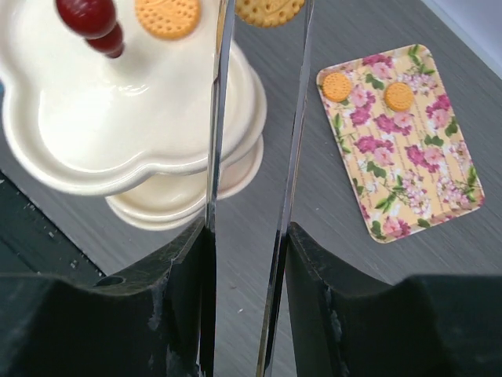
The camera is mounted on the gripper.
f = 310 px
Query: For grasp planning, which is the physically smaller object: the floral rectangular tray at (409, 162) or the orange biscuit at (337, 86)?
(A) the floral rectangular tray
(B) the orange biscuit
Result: B
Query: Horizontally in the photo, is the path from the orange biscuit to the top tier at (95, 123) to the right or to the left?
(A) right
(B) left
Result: B
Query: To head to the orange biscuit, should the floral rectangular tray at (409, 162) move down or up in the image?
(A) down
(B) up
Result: B
